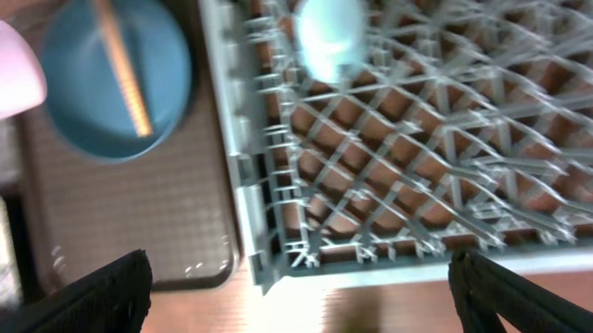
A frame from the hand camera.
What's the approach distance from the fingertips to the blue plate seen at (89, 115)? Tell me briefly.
31.7 cm.

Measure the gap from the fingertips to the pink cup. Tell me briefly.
Roughly 22.9 cm.

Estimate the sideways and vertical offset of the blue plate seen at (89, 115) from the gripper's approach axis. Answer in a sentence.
It's 27.6 cm left and 3.4 cm down.

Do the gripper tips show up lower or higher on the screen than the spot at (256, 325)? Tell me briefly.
In the shot, the gripper tips appear higher than the spot at (256, 325).

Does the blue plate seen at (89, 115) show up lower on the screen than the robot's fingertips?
No.

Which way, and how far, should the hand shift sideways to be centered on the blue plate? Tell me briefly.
Close to 27.6 cm left.

